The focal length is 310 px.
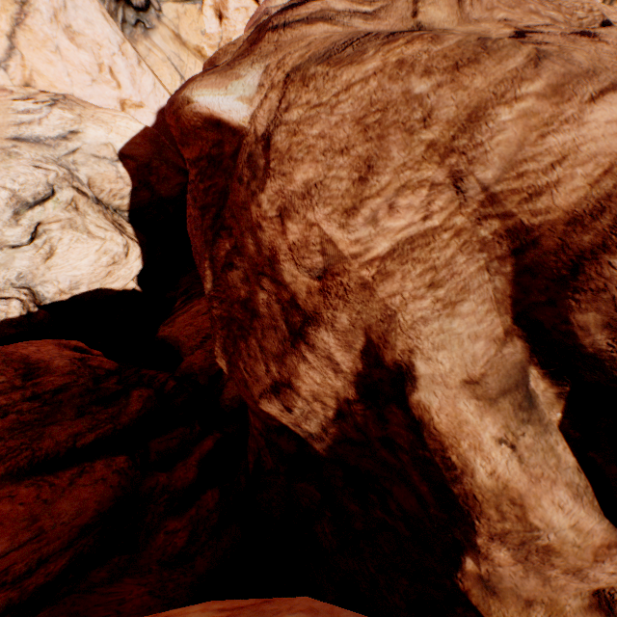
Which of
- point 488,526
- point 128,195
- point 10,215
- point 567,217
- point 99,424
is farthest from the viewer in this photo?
point 128,195

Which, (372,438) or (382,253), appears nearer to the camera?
(382,253)

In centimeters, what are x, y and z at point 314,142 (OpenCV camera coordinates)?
(9, -239, 443)

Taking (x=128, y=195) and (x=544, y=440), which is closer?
(x=544, y=440)

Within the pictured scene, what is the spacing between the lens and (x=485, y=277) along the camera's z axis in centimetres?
413

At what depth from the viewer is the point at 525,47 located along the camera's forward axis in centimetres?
405

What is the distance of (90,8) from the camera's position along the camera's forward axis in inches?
531

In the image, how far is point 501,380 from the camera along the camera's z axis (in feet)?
13.1

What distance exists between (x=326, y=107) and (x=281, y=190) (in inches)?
51.5

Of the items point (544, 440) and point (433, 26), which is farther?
point (433, 26)

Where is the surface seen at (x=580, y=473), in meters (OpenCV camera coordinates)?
(3.51, 2.13, 3.97)

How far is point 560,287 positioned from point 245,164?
476 centimetres

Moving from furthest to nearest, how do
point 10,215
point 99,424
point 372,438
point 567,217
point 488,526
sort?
point 10,215 > point 99,424 > point 372,438 > point 488,526 > point 567,217

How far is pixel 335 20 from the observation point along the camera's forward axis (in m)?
5.41

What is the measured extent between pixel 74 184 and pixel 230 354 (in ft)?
29.9

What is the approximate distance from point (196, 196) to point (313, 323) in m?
4.53

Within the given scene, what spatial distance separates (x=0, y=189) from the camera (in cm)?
921

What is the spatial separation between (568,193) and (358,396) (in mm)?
3943

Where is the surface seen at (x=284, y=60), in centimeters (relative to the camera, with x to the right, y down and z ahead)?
(-38, -398, 494)

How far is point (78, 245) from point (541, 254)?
538 inches

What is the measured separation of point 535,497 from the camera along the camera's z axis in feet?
12.7

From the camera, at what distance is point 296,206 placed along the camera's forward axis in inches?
178

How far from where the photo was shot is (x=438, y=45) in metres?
4.17
